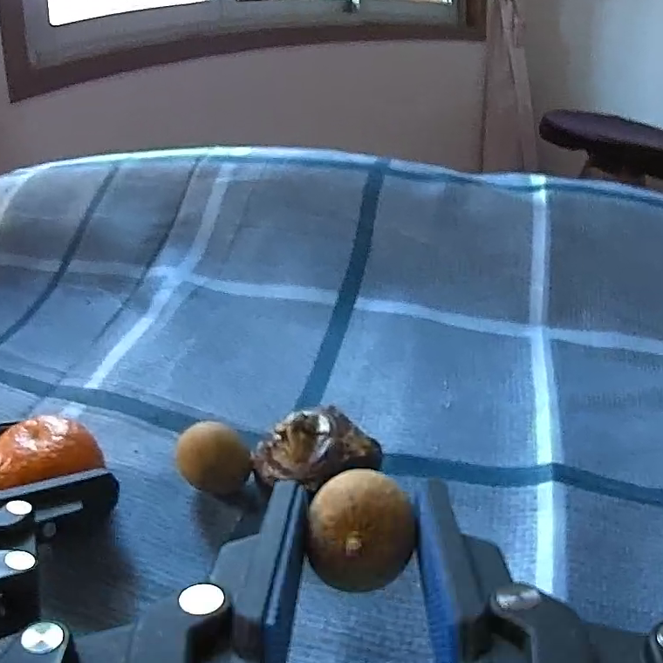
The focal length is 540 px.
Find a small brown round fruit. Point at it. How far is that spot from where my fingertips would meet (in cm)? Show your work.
Where the fingertips would meet: pixel (358, 508), depth ≈ 12.9 cm
Small brown round fruit: pixel (363, 526), depth ≈ 10.7 cm
Ahead = object depth - fingertip depth = 10.7 - 12.9 = -2.2 cm
Right of the fingertips ≈ 0.1 cm
Down from the fingertips ≈ -0.2 cm
Total distance = √(ahead² + right² + down²) = √((-2.2)² + 0.1² + (-0.2)²) = 2.2 cm
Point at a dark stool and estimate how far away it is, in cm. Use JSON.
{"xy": [630, 152], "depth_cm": 159.6}
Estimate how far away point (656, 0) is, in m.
1.592
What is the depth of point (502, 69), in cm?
200.7
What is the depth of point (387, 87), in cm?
171.8
